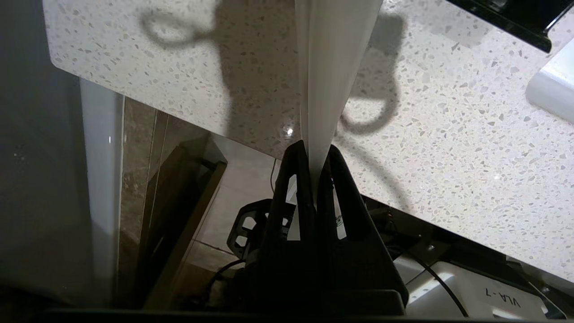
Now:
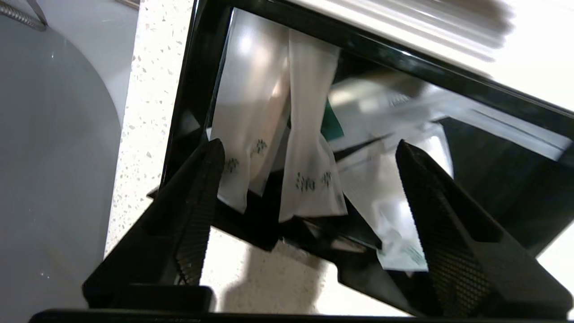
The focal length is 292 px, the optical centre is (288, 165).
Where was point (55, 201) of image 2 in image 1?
[3, 72]
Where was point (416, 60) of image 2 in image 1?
out of view
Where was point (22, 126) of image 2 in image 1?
out of view
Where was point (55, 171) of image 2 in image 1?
out of view
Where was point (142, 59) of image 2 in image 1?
out of view
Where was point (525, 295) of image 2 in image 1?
on the gripper
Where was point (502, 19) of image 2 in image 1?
out of view
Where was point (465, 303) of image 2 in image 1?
on the gripper
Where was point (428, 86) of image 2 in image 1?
out of view
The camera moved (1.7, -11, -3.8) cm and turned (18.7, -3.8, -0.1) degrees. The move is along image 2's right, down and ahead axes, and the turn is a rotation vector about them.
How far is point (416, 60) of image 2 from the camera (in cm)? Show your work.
Same point in image 1: out of view, so can't triangulate
Depth by eye ≈ 11.4 cm
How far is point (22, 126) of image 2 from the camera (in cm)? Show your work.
Same point in image 1: out of view, so can't triangulate
Depth by eye ≈ 96.4 cm
